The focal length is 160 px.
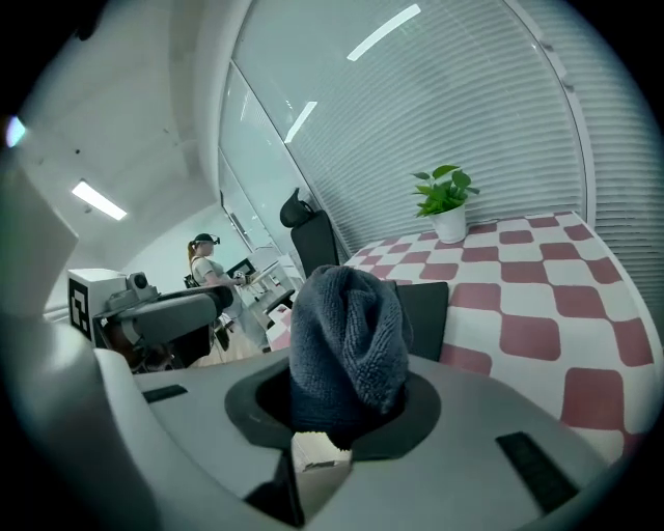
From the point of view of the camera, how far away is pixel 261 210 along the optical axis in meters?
1.47

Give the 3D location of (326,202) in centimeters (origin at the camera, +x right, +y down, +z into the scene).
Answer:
(-4.5, -35.3, 85.4)

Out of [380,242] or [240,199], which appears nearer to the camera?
[380,242]

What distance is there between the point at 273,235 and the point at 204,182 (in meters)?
2.74

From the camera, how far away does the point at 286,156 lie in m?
0.77

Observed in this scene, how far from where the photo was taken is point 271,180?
104.9cm

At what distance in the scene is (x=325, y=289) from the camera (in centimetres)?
8.0

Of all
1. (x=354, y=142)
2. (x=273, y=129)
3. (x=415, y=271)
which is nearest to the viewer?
(x=415, y=271)

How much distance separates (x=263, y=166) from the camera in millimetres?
1011

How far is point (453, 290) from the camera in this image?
0.807ft

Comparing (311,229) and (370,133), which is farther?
(311,229)

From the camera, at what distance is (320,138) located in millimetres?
611

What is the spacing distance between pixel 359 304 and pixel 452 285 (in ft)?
0.94

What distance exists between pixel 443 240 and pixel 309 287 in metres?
0.45

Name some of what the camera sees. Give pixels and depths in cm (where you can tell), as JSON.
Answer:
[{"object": "cloth", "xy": [348, 337], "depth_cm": 6.4}, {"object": "notebook", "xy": [427, 317], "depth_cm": 21.9}, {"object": "pink-and-white checked table", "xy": [538, 337]}, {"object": "small potted plant", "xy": [445, 206], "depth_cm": 34.4}]

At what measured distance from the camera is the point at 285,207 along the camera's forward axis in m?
0.92

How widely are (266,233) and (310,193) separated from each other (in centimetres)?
113.2

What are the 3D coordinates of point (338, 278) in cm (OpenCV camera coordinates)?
(0.2, 0.7, 8.4)
